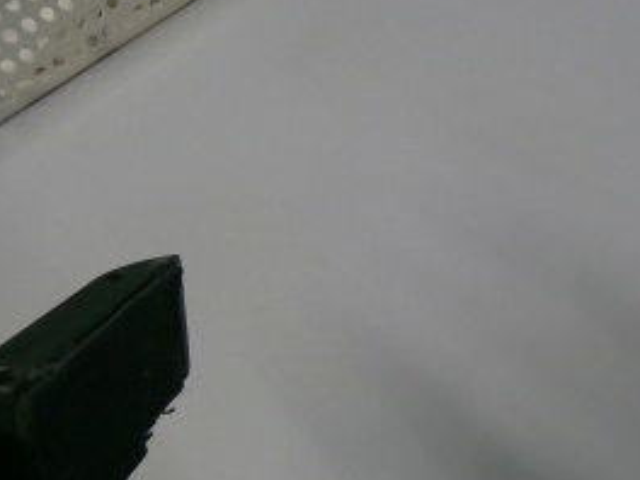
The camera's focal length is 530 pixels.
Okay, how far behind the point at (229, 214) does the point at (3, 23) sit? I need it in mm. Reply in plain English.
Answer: I'd say 106 millimeters.
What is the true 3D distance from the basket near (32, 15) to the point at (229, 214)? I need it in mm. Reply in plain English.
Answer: I get 233 millimeters.
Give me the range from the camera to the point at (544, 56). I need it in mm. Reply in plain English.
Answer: I'd say 257 millimeters.
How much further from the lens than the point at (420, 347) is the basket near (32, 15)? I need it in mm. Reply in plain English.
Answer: 194 millimeters.
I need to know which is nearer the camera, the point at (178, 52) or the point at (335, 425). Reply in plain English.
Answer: The point at (335, 425) is nearer the lens.
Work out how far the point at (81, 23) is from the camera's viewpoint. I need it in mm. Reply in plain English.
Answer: The camera is 403 millimeters from the point at (81, 23).
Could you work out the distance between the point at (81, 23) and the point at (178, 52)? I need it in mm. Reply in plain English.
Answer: My estimate is 74 millimeters.
